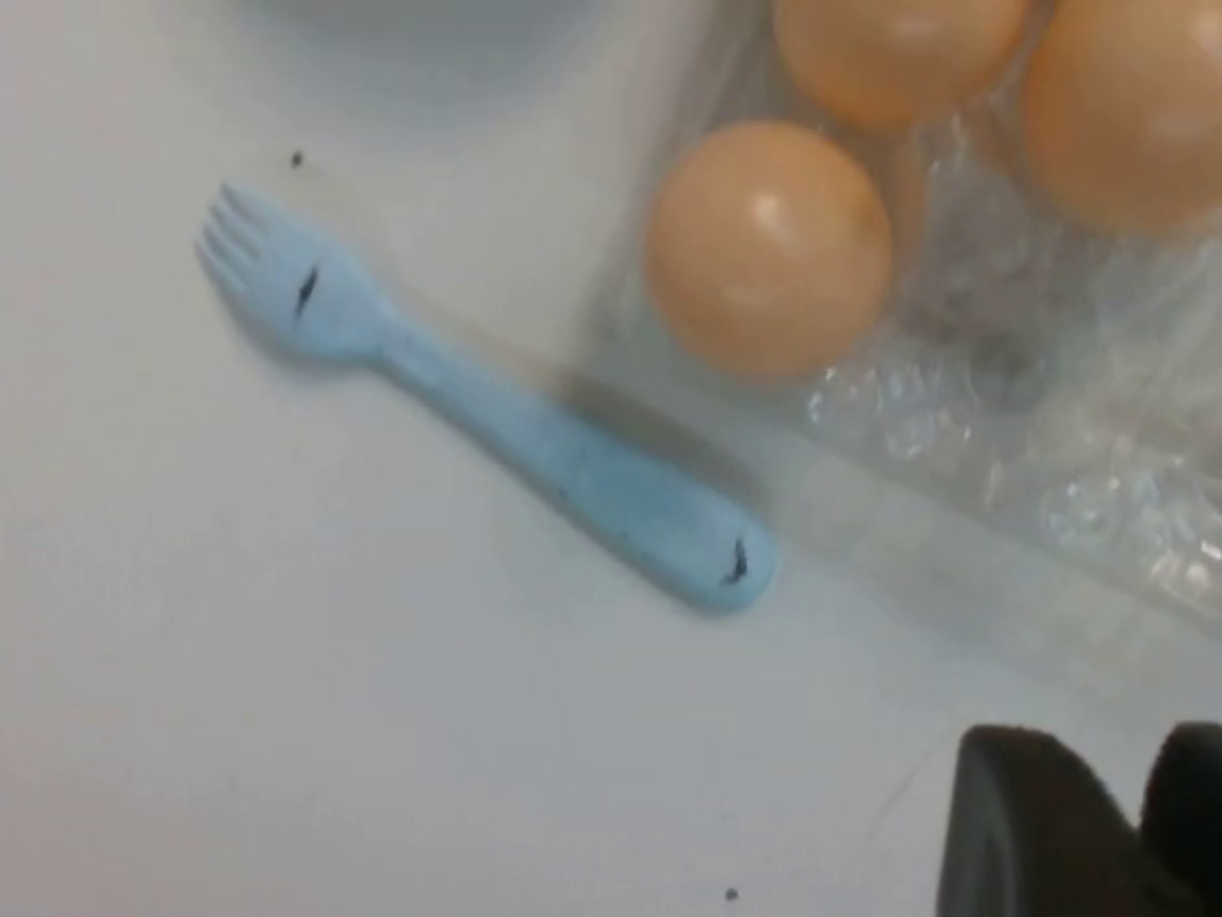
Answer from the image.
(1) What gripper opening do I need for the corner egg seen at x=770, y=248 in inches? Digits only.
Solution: 1.7
